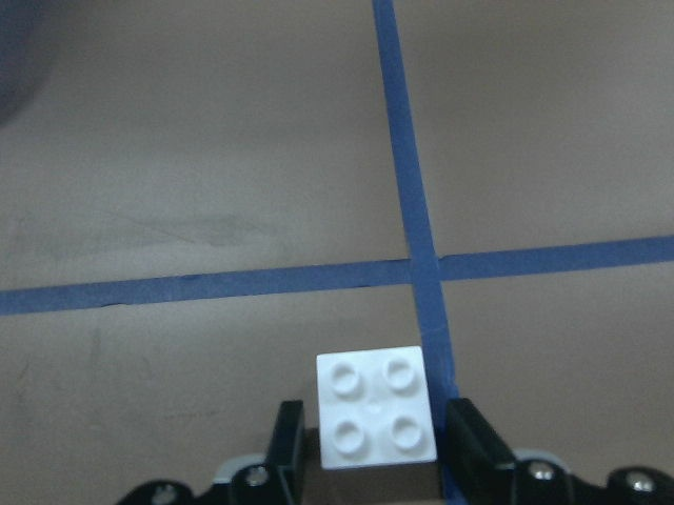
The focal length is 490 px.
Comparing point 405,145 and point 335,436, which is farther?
point 405,145

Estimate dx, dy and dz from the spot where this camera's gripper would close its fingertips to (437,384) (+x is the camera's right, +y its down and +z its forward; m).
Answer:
(0.021, -0.014, 0.002)

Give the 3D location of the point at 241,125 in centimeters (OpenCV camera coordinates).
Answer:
(-4.3, -5.6, 21.5)

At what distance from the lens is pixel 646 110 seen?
0.671ft

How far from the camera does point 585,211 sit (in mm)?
186

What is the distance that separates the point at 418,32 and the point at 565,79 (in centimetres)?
7.0

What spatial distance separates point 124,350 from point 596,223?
179 mm

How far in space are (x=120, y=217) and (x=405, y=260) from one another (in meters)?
0.116

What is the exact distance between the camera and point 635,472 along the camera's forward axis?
10.6cm

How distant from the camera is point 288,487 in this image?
113 mm

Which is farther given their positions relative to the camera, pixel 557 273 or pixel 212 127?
pixel 212 127

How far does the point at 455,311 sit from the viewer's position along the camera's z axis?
0.172 metres

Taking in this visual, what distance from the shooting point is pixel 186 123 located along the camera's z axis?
0.218 m

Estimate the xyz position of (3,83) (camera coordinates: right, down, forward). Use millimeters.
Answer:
(-164, -83, 237)

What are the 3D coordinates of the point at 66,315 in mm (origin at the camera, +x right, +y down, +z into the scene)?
(-101, 23, 182)

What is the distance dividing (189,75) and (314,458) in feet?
0.587

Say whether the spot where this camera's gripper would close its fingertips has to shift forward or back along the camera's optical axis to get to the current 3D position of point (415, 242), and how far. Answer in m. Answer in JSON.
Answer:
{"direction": "forward", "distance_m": 0.025}

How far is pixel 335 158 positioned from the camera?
0.204 metres

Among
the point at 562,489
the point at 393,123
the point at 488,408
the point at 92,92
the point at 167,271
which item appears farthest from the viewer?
the point at 92,92

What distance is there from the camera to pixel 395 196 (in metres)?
0.195

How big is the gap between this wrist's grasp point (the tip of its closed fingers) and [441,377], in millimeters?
28

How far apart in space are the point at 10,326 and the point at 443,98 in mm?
196

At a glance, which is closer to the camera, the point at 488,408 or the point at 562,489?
the point at 562,489

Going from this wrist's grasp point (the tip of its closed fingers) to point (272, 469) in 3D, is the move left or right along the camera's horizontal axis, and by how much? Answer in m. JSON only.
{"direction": "left", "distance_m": 0.027}

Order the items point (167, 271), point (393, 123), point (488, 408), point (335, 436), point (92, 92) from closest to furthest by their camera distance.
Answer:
point (335, 436), point (488, 408), point (167, 271), point (393, 123), point (92, 92)

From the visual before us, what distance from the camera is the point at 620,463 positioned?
0.486ft

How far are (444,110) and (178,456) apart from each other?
0.169m
